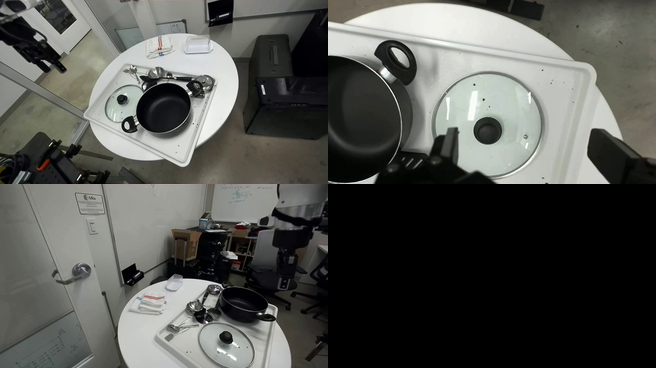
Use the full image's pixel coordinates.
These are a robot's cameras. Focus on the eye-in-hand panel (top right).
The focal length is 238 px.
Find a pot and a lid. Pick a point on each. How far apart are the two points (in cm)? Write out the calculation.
Pot: at (341, 119), depth ≈ 55.7 cm
Lid: at (486, 96), depth ≈ 52.3 cm
Offset in the image plane ≈ 34.3 cm
Depth offset = 55.7 - 52.3 = 3.4 cm
Straight-line distance = √(offset in the image plane² + depth offset²) = √(34.3² + 3.4²) = 34.5 cm
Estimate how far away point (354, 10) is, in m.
1.177
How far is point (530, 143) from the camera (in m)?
0.533
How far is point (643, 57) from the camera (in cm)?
118.8
